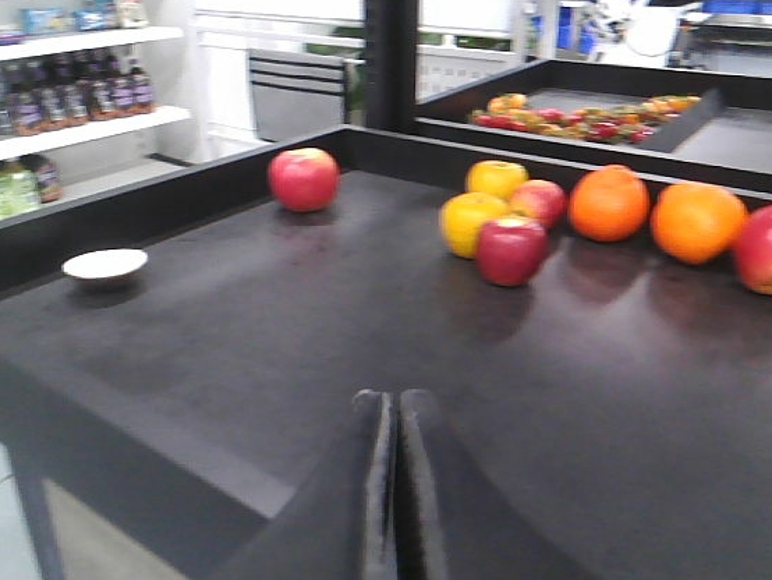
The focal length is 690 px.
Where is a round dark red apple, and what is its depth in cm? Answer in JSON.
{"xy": [513, 243], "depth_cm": 74.6}
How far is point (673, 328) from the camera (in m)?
0.70
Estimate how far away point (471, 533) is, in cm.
7.5
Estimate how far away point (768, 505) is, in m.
0.48
